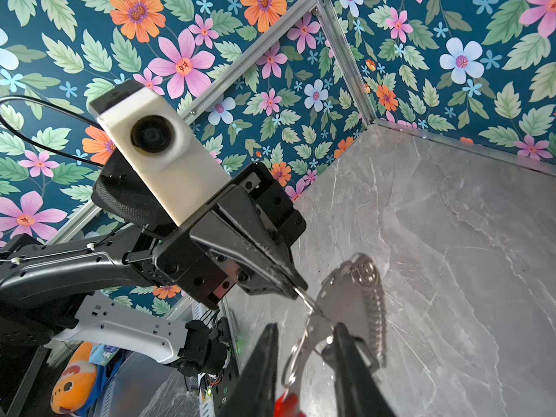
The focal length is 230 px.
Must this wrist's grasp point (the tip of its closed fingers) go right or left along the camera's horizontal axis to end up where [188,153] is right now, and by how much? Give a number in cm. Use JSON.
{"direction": "left", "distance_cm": 6.7}

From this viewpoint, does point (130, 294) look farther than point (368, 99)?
Yes

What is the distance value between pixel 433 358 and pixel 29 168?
2.915ft

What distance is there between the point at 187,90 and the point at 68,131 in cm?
27.4

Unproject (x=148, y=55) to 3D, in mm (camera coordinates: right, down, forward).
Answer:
(-294, -332, 567)

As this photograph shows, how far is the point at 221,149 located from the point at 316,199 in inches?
12.59

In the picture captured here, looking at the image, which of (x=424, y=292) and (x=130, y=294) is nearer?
(x=424, y=292)

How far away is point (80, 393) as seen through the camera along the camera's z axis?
794 millimetres

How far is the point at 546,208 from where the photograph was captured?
0.347 meters

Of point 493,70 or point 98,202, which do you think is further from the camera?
point 493,70

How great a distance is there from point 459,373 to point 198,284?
0.391 m

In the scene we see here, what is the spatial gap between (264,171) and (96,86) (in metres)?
0.585

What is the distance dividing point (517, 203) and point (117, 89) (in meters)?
0.574

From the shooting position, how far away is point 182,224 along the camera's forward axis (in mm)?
169

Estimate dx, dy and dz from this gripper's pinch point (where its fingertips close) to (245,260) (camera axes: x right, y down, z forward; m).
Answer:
(-0.026, -0.022, 0.033)

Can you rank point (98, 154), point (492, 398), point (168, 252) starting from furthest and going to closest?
point (98, 154) > point (492, 398) > point (168, 252)

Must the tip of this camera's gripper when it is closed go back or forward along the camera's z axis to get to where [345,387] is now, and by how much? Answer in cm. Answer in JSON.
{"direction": "back", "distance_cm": 2.4}

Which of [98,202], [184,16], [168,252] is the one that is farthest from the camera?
[184,16]

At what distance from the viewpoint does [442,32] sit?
1.329 feet

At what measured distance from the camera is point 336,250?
1.882 ft

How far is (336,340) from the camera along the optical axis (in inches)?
3.39

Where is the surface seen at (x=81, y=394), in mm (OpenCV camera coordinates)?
(-583, 522, 795)

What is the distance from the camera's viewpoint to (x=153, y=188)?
15.4cm

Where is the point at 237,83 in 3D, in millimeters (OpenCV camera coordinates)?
(-106, -323, 649)

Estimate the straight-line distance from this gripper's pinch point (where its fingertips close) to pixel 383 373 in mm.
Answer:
391

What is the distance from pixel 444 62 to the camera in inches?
17.36

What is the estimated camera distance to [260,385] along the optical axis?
0.218ft
